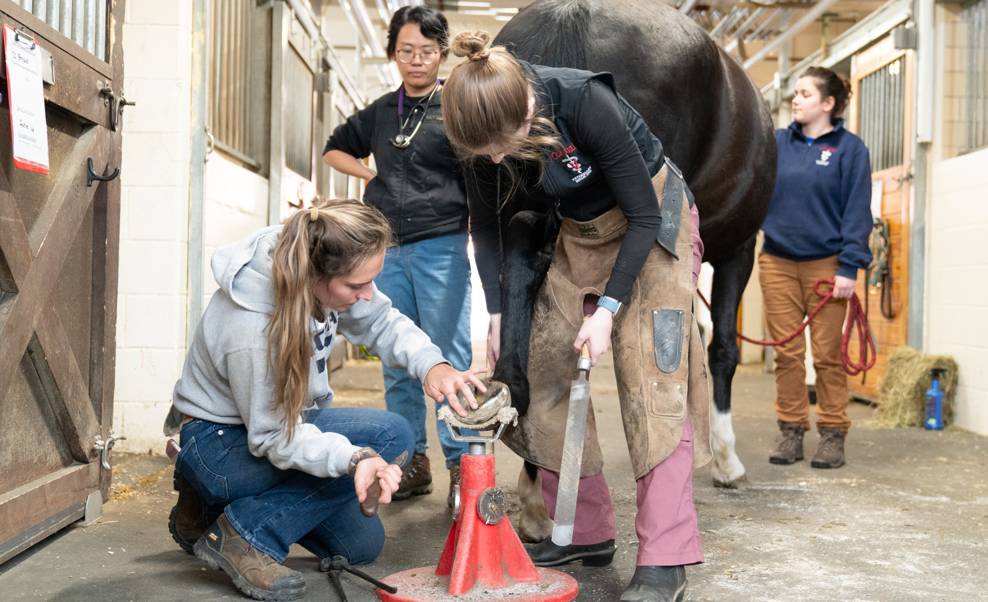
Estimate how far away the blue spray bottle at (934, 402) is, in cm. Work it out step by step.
Edge pixels: (936, 368), (933, 429)
True size ~ 31.2 cm
Apparent size = sqrt((936 - 933)**2 + (429 - 368)**2) = 61 px
Focal length ~ 840 px
Depth = focal length * true size / apparent size = 840 * 31.2 / 61 = 429.6 cm
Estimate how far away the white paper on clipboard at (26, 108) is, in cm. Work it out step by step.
Edge pixels: (20, 33), (33, 171)
True size ~ 28.6 cm
Apparent size = sqrt((33 - 20)**2 + (171 - 33)**2) = 139 px
Depth = focal length * true size / apparent size = 840 * 28.6 / 139 = 172.8 cm
